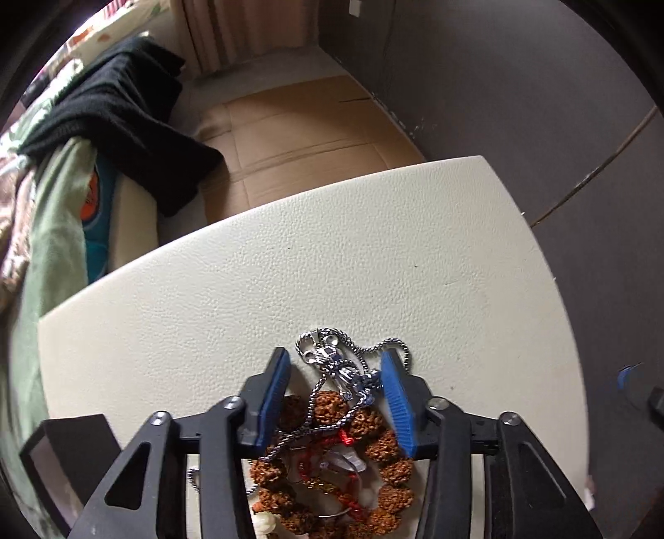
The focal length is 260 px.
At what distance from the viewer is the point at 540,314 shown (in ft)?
0.427

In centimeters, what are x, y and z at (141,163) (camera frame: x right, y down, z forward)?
(-42.1, -27.1, 38.9)

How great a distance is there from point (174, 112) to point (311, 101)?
2.106ft

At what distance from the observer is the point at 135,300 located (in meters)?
0.128

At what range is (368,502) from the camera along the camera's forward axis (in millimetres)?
102

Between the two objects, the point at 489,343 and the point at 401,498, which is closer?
the point at 401,498

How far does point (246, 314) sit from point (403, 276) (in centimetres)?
8.7

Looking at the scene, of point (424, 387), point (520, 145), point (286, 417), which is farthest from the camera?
point (520, 145)

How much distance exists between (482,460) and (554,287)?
0.423 ft

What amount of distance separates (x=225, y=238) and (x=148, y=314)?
0.069 m

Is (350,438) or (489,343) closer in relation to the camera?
(350,438)

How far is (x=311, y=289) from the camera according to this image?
134 mm

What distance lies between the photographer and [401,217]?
14.6cm

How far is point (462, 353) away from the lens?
126 mm

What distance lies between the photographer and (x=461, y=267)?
139 mm

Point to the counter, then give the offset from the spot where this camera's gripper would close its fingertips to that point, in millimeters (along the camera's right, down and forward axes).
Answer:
(332, 257), offset (-1, -51, 8)

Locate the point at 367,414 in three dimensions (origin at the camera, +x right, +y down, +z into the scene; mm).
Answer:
(15, 57, 105)

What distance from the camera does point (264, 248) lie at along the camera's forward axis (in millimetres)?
139

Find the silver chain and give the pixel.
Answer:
(332, 366)

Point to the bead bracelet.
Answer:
(356, 464)
